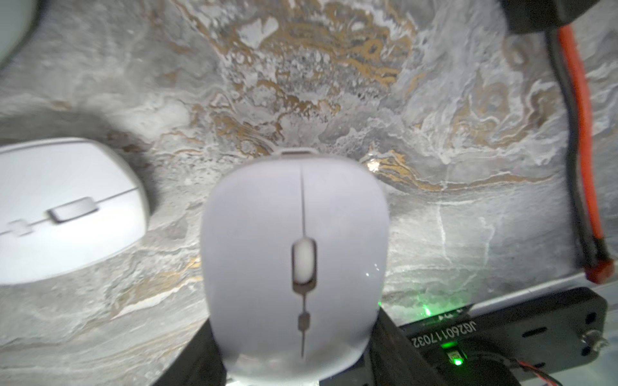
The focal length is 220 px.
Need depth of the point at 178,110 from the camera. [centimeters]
roughly 10.2 cm

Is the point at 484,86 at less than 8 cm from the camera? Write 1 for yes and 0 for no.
0

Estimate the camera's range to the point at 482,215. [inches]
roughly 5.0 in

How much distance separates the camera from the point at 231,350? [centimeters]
roughly 7.4 cm

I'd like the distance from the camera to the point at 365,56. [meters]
roughly 0.096 m

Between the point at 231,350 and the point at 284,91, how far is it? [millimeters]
roughly 98 mm

